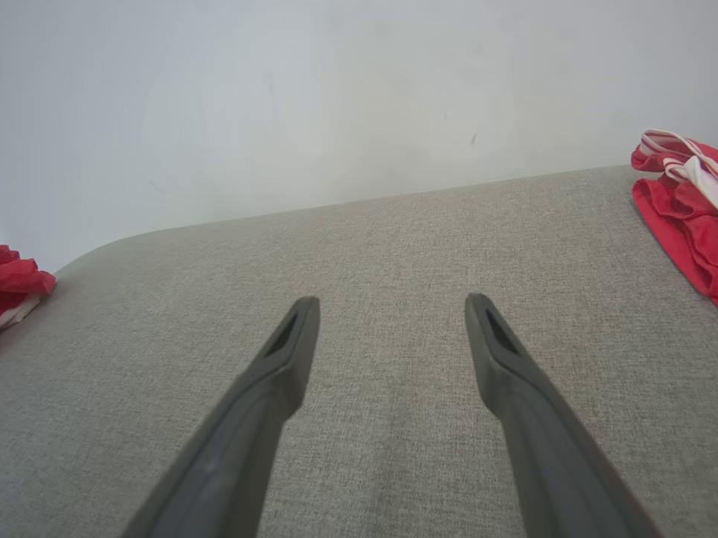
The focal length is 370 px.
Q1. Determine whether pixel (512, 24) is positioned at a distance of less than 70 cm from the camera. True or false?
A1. true

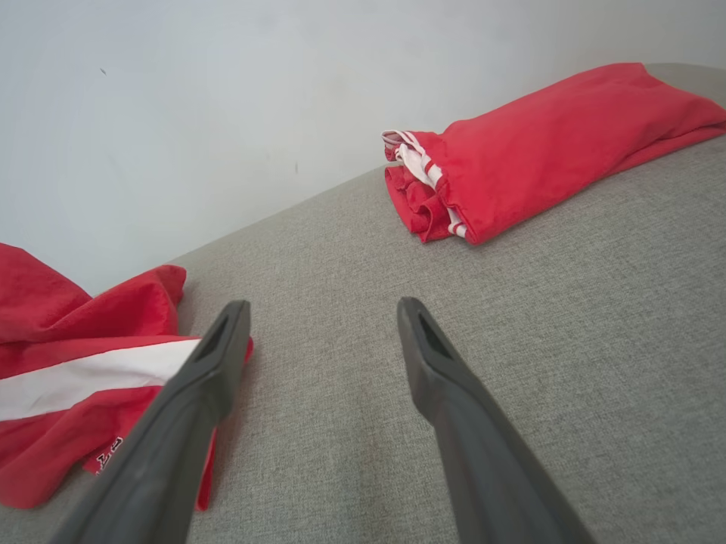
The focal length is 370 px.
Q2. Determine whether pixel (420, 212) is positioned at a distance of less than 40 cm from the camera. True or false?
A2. true

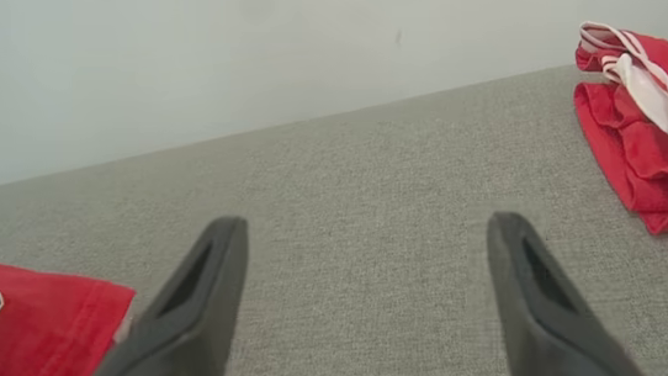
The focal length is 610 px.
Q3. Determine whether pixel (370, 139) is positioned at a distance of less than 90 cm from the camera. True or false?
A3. true

